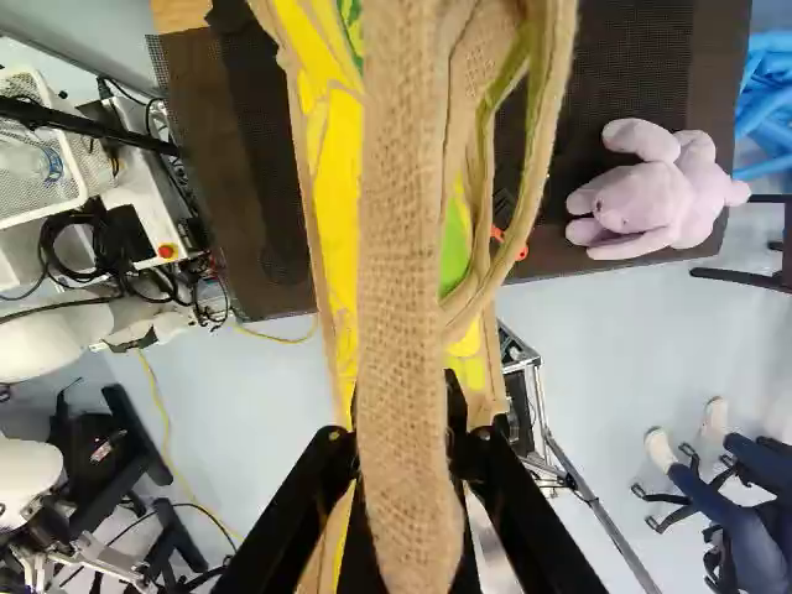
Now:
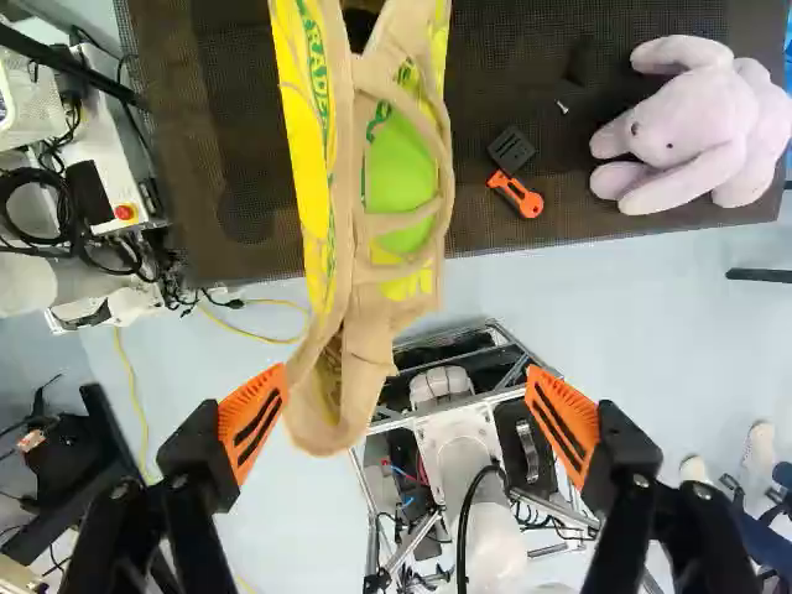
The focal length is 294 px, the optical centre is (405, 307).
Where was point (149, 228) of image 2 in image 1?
[184, 260]
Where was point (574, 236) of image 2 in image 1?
[553, 273]
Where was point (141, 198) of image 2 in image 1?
[179, 237]
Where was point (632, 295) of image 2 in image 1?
[607, 292]
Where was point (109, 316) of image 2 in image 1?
[155, 339]
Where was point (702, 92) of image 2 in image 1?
[649, 187]
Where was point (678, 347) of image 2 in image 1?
[645, 336]
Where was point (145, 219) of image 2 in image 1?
[184, 256]
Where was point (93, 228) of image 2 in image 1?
[136, 265]
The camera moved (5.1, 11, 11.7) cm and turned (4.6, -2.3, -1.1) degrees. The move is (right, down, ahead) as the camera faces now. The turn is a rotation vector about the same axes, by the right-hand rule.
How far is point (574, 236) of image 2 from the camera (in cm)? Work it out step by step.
In image 1: (553, 273)
Lens distortion: small
Corrected for the turn = (553, 273) rotated by (-4.6, 2.3, 1.1) degrees = (568, 299)
Shift in y = 299 − 236 = 63 px
Pixels from centre = 299 − 307 = -8 px
Depth = (focal length × move down − pixels from centre × move ahead) ÷ shift = (294 × 11 − (-8) × 11.7) ÷ 63 = (3234 − (-93.6)) ÷ 63 = 3327.6 ÷ 63 = 52.8 cm
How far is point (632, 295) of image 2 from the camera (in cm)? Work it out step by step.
In image 1: (607, 292)
Lens distortion: small
Corrected for the turn = (607, 292) rotated by (-4.6, 2.3, 1.1) degrees = (625, 320)
Shift in y = 320 − 295 = 25 px
Pixels from centre = 320 − 307 = 13 px
Depth = (focal length × move down − pixels from centre × move ahead) ÷ shift = (294 × 11 − 13 × 11.7) ÷ 25 = (3234 − 152.1) ÷ 25 = 3081.9 ÷ 25 = 123.3 cm
